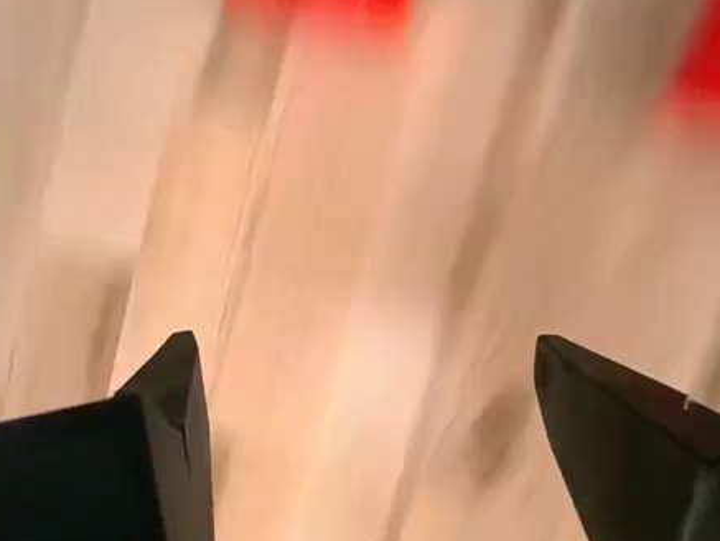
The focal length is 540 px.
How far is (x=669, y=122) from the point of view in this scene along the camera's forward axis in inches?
6.88

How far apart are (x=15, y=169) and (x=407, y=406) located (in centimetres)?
18.0

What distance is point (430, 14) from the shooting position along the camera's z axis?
18.3 cm

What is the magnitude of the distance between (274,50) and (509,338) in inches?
5.33

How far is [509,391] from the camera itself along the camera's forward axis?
0.195m

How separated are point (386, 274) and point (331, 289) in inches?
0.84

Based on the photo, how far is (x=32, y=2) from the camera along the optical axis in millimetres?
206

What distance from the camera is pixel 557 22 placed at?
0.177 m

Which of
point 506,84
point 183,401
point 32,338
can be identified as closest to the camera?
point 183,401

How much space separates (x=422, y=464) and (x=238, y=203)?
0.399 feet

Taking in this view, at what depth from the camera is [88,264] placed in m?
0.216

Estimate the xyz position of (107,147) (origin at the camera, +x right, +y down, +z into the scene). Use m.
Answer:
(-0.097, -0.047, 0.209)

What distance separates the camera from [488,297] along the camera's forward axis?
0.631ft

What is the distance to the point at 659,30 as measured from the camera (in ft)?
0.563

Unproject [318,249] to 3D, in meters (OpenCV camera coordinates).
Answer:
(-0.015, -0.008, 0.200)

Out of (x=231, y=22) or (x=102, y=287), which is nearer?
(x=231, y=22)

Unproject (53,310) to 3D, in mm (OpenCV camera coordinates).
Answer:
(-124, 16, 222)

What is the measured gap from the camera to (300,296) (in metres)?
0.204

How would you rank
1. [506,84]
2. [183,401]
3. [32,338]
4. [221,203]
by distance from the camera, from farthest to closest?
1. [32,338]
2. [221,203]
3. [506,84]
4. [183,401]

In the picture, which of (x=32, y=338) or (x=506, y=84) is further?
(x=32, y=338)

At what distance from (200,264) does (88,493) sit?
0.539ft

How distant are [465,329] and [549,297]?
0.032m

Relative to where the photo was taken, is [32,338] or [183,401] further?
[32,338]
